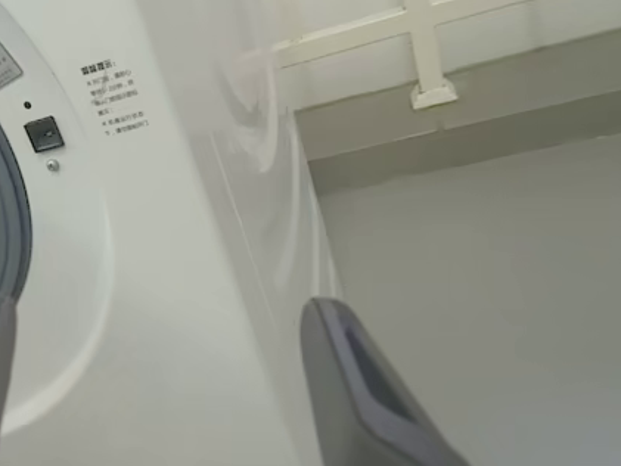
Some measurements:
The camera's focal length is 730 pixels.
Operator: What's the distance to the washer at pixel (137,158) from the camera position?
(A) 9 inches (B) 17 inches
Robot: B
Operator: What's the distance to pixel (208,149) from the camera position?
(A) 19 inches (B) 29 inches
Robot: A
Operator: What's the distance to pixel (93,95) from the camera position?
(A) 17 inches (B) 31 inches
Robot: A
Operator: What's the distance to pixel (348,254) from the camera position?
(A) 84 inches (B) 45 inches (C) 24 inches (D) 157 inches
Robot: B
Operator: What's the distance to pixel (499,216) from the camera position?
(A) 32 inches (B) 45 inches
Robot: B
Operator: What's the distance to pixel (199,151) from the camera position?
(A) 18 inches (B) 10 inches (C) 65 inches (D) 34 inches
Robot: A
